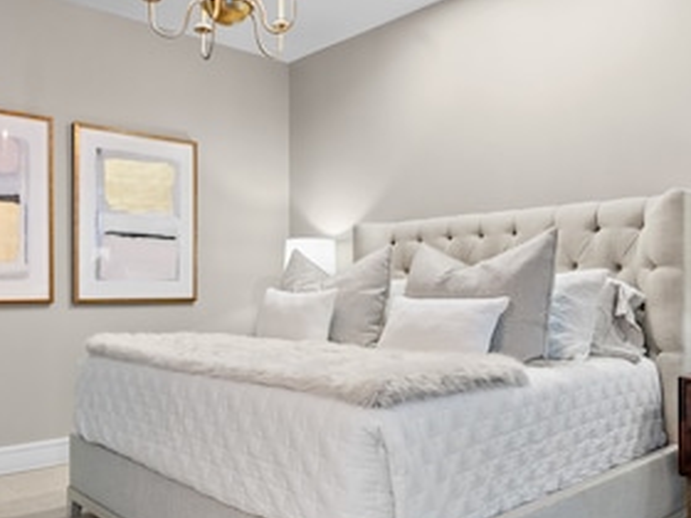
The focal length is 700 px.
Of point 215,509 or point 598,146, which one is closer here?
point 215,509

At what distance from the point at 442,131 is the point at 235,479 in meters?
2.86

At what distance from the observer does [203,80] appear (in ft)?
16.2

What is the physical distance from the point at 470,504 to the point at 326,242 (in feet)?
10.1

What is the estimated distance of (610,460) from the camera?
2.60m

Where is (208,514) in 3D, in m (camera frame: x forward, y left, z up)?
(2.19, 0.44, -0.82)

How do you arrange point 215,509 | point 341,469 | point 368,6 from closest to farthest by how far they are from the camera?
point 341,469, point 215,509, point 368,6

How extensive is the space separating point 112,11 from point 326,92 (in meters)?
1.56

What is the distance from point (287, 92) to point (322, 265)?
150cm

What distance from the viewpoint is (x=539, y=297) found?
110 inches

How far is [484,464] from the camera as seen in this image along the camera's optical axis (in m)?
1.99

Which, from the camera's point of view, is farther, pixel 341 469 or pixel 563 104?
pixel 563 104

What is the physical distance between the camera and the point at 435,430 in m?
1.85

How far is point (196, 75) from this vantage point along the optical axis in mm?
4884

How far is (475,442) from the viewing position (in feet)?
6.44

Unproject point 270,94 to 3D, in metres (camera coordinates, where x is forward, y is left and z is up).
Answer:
(5.36, 0.58, 1.24)

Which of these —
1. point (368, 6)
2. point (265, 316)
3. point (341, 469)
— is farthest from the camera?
point (368, 6)

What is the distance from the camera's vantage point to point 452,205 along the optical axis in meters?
4.30

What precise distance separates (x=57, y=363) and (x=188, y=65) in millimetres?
2192

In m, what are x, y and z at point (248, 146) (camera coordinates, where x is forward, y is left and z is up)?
(5.19, 0.73, 0.82)

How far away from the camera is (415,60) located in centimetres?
455

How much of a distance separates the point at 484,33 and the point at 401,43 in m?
0.67
